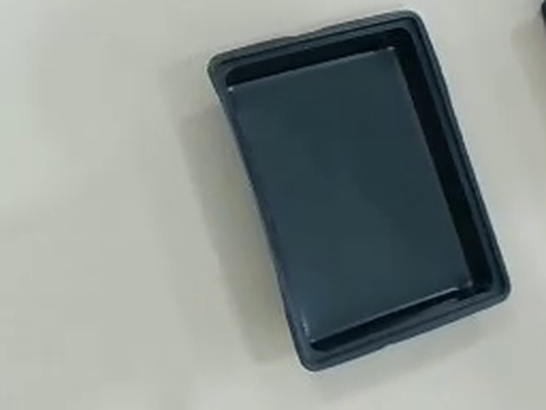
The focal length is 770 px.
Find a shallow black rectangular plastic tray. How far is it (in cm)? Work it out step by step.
Location: (340, 112)
Edge pixels: (314, 34), (408, 336)
Apparent size = sqrt((408 - 314)^2 + (336 - 34)^2) = 316 px
Physical size ≈ 18.8 cm
Depth = focal length * physical size / apparent size = 770 * 18.8 / 316 = 45.8 cm
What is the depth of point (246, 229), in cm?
45.8
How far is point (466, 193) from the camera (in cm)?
46.2
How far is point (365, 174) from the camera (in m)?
0.476
